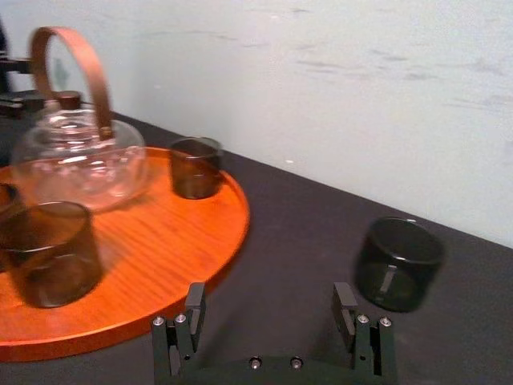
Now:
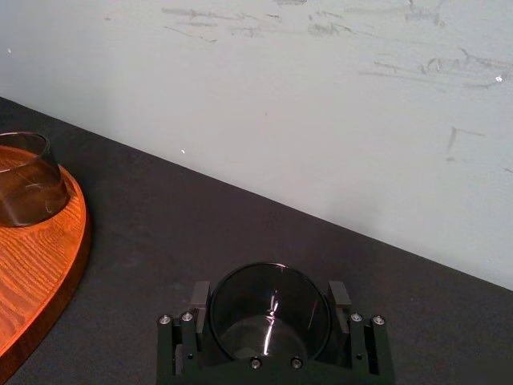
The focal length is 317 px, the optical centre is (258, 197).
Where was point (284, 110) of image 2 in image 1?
[382, 129]
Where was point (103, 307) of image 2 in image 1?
[270, 247]
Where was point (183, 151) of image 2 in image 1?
[289, 161]
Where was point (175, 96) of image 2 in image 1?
[294, 120]
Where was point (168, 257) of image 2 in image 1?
[302, 224]
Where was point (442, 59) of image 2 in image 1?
[501, 96]
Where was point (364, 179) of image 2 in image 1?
[439, 179]
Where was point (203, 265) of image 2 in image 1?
[327, 230]
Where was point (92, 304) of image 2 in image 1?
[262, 245]
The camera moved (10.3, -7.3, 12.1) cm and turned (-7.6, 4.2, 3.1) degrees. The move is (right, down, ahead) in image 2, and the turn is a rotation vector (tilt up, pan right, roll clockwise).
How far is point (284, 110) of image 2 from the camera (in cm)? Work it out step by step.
Same point in image 1: (382, 129)
Lens distortion: small
Corrected for the turn = (382, 129) rotated by (7.6, -4.2, -3.1) degrees = (355, 80)
Disparity in x = 355 - 284 = 71 px
Pixels from centre = 355 - 258 = 97 px
Depth = (focal length * move right - pixels from centre * move ahead) / disparity = (317 * 10.3 - 97 * 12.1) / 71 = (3265.1 - 1173.7) / 71 = 2091.4 / 71 = 29.5 cm
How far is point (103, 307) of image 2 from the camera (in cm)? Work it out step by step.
Same point in image 1: (270, 247)
Lens distortion: small
Corrected for the turn = (270, 247) rotated by (7.6, -4.2, -3.1) degrees = (248, 204)
Disparity in x = 248 - 103 = 145 px
Pixels from centre = 248 - 258 = -10 px
Depth = (focal length * move right - pixels from centre * move ahead) / disparity = (317 * 10.3 - (-10) * 12.1) / 145 = (3265.1 - (-121)) / 145 = 3386.1 / 145 = 23.4 cm
